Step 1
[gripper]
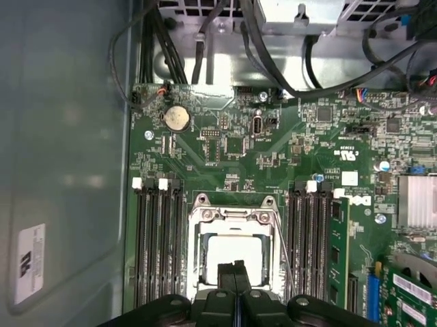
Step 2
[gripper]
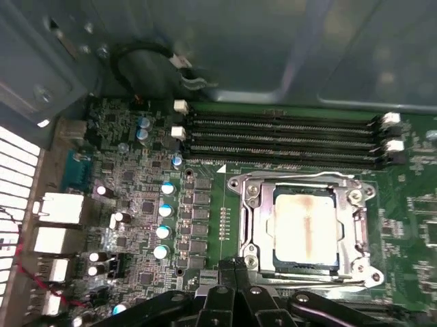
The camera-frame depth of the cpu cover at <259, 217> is 17.8 centimeters.
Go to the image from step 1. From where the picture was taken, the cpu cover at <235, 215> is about 21.8 centimeters away.
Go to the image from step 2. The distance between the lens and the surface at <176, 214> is 18.3 centimeters.
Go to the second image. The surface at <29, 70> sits 12.0 centimeters from the camera.
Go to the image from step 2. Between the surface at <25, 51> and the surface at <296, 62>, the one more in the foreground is the surface at <25, 51>.
